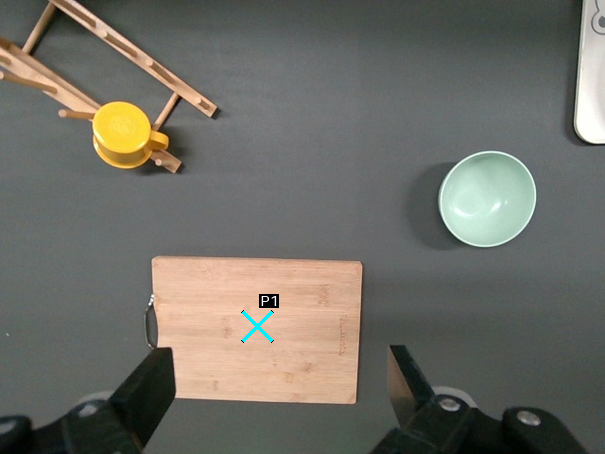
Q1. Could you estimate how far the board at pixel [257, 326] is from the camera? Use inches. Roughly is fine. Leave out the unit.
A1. 23

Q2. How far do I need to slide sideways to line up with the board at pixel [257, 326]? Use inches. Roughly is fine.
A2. left: 3

